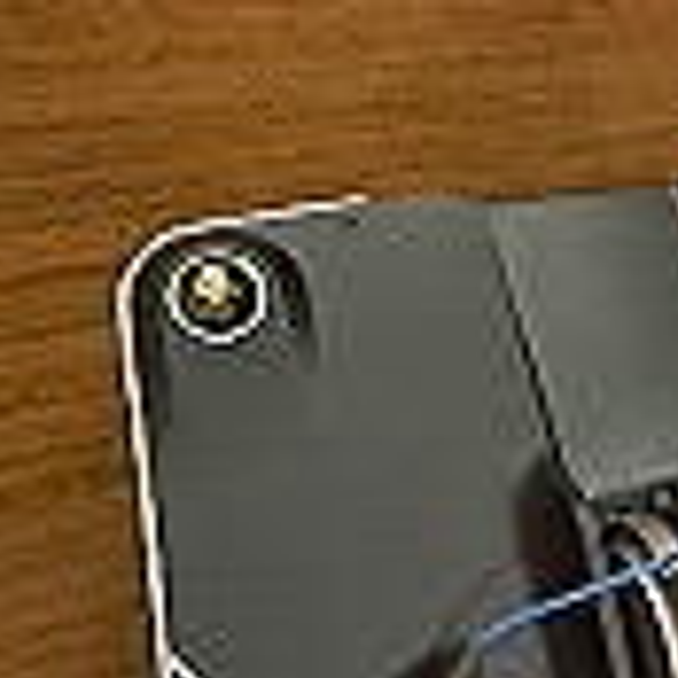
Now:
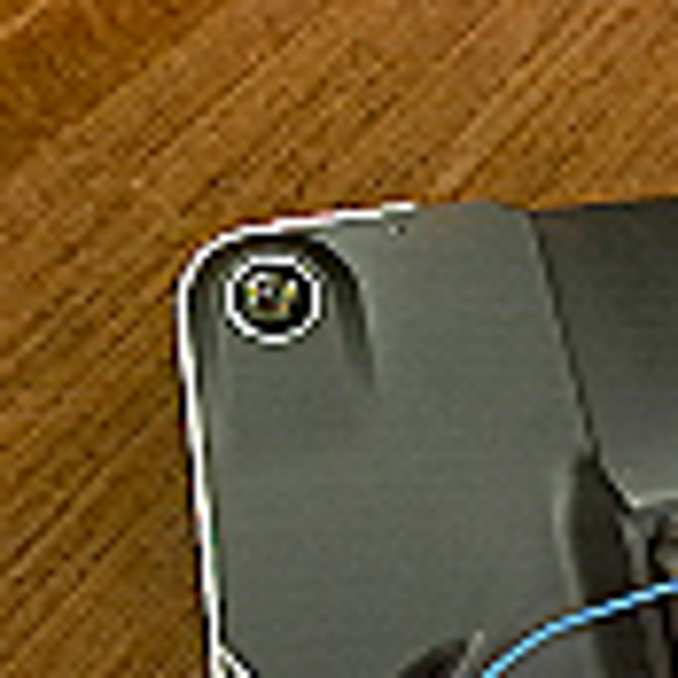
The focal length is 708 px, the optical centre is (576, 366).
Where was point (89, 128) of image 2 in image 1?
out of view
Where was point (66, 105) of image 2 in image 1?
out of view
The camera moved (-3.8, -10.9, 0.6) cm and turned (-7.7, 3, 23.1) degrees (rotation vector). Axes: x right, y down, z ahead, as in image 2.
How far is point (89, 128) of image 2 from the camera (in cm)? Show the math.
Same point in image 1: out of view, so can't triangulate
Depth by eye ≈ 69.1 cm
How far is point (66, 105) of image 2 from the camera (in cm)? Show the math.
Same point in image 1: out of view, so can't triangulate
Depth by eye ≈ 69.0 cm
